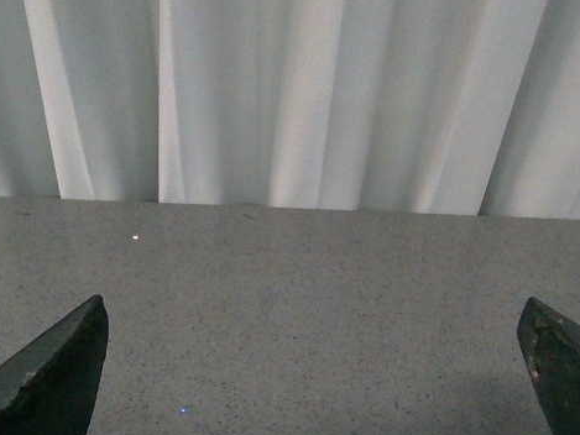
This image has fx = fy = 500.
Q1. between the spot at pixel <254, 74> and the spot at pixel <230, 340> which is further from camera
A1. The spot at pixel <254, 74>.

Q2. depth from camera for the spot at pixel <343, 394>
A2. About 412mm.

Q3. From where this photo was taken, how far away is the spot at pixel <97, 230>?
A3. About 597mm.

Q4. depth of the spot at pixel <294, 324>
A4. About 479mm.

